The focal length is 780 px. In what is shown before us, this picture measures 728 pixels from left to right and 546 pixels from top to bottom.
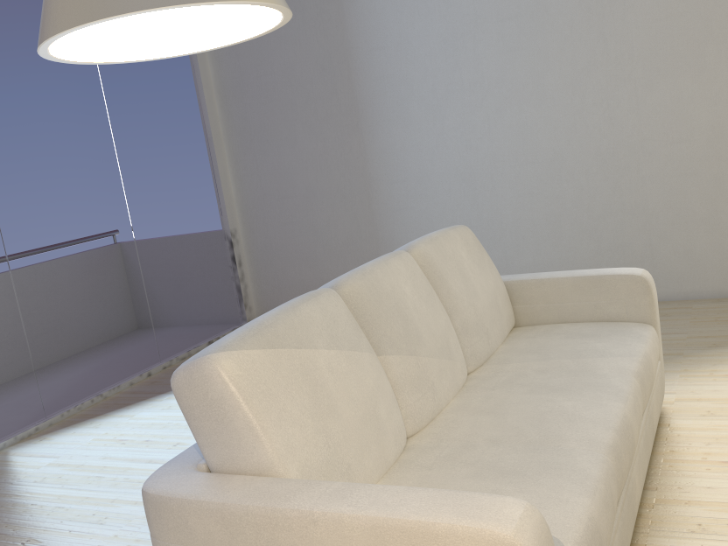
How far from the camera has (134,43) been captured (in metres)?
0.53

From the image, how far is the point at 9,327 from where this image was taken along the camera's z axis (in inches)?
161

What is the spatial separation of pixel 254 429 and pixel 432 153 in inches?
150

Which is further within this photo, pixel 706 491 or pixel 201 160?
pixel 201 160

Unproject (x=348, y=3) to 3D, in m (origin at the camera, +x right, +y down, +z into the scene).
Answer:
(-0.10, -1.81, 5.26)

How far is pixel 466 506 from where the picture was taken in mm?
1389

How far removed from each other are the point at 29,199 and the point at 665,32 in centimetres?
372

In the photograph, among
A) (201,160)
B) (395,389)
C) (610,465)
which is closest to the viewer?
(610,465)

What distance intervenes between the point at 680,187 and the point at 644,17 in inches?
39.4

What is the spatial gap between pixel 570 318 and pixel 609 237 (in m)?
1.81

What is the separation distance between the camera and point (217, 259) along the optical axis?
5783 mm

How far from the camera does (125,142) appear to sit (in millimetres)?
4995

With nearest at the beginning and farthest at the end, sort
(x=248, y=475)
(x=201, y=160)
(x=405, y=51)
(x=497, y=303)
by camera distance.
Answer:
(x=248, y=475) → (x=497, y=303) → (x=405, y=51) → (x=201, y=160)

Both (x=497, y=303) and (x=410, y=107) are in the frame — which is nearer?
(x=497, y=303)

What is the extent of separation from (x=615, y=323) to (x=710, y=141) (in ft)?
6.46

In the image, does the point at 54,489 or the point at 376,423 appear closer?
the point at 376,423

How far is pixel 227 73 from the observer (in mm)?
5767

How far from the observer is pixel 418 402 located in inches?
90.7

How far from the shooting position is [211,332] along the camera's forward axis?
18.5 feet

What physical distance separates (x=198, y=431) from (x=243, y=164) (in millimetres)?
4341

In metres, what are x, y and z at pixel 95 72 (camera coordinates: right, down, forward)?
(-1.67, -1.25, 4.80)

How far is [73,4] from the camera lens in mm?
410

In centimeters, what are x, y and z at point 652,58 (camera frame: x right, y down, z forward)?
(166, -124, 457)
